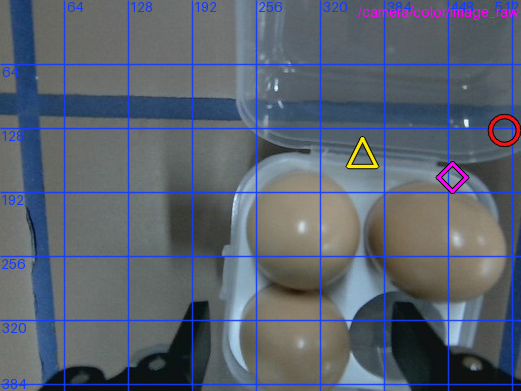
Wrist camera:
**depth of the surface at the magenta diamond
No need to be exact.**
142 millimeters.

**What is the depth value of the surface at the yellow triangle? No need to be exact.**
147 millimeters.

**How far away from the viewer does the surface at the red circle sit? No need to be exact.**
173 millimeters.

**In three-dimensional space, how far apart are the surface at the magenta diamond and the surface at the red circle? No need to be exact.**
55 millimeters.

